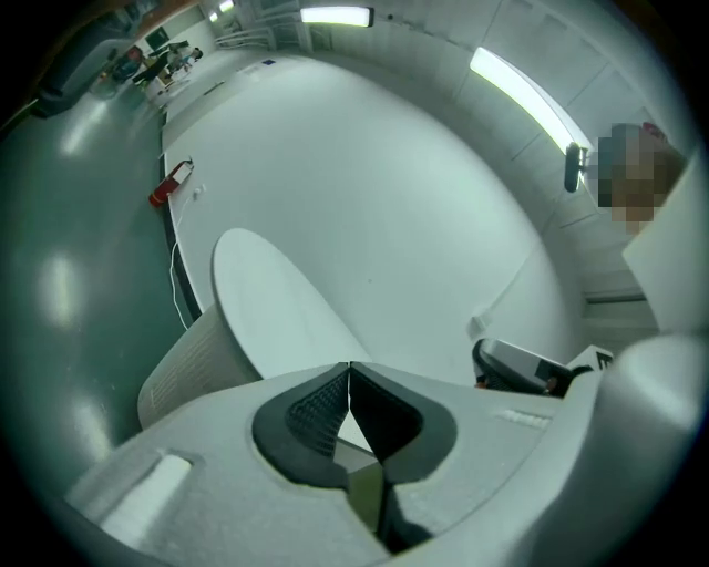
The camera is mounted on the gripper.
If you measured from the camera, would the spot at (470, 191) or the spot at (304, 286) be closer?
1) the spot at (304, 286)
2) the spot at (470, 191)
1

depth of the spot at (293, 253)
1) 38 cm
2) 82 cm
2

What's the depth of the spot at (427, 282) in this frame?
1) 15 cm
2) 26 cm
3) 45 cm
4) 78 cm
4

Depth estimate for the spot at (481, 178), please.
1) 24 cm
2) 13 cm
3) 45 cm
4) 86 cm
4

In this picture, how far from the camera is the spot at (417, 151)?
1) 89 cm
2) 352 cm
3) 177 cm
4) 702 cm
1

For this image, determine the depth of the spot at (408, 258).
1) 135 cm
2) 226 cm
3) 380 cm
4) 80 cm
4

